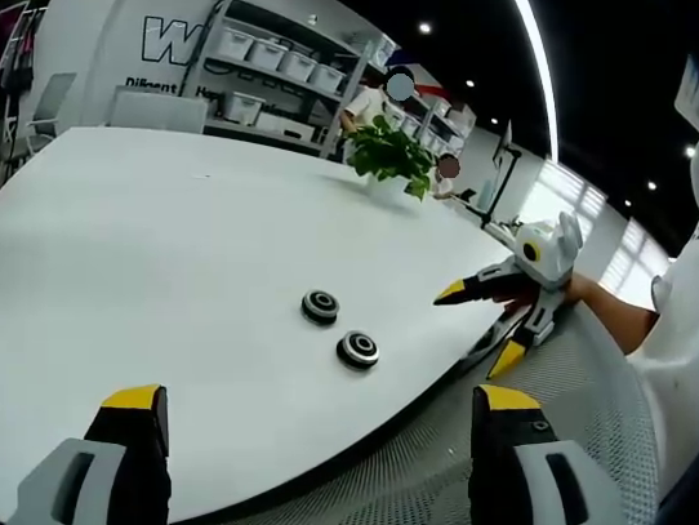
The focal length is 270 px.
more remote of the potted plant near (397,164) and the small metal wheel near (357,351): potted plant
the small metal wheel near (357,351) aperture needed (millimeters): 43
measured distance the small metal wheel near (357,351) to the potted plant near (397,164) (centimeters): 79
